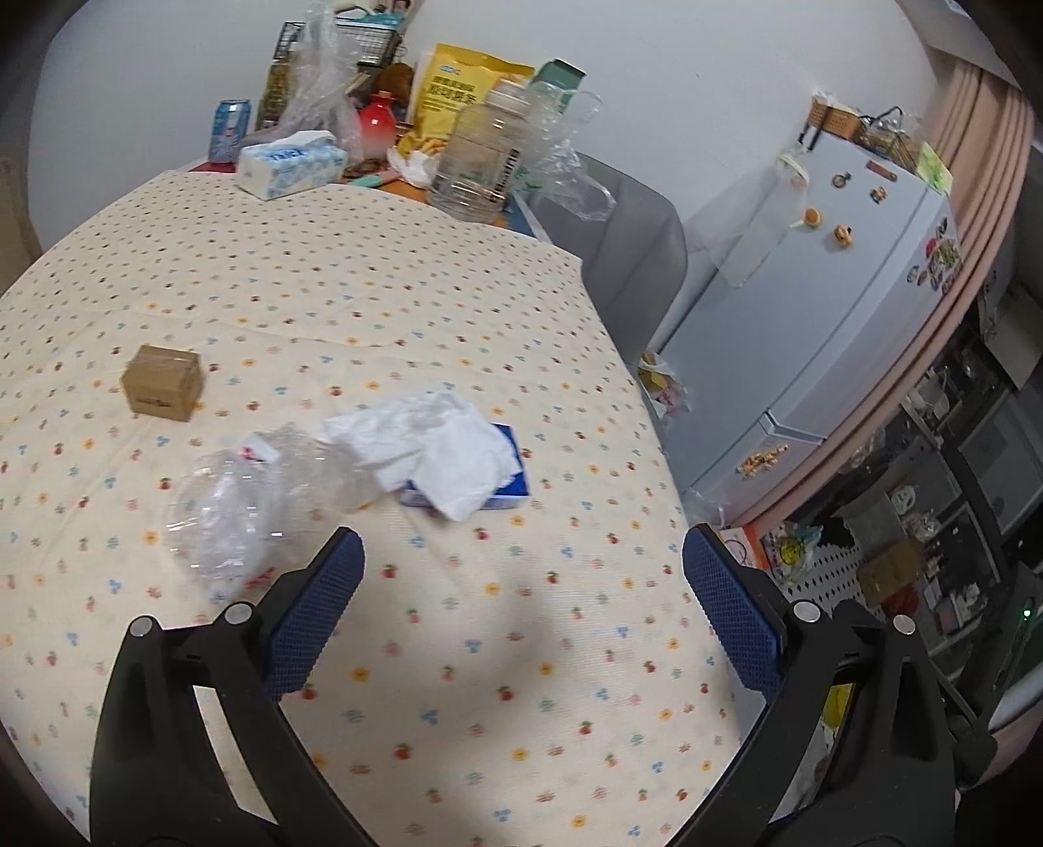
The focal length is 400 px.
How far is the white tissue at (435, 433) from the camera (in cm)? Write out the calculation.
True span ≈ 6.3 cm
Edges: (383, 489), (465, 401)
Apparent span = √((465 − 383)² + (489 − 401)²) = 120 px
Distance = focal length × true span / apparent span = 400 × 6.3 / 120 = 21.0 cm
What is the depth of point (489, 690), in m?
0.154
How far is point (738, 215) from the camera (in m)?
1.019
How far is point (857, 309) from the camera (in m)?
0.725
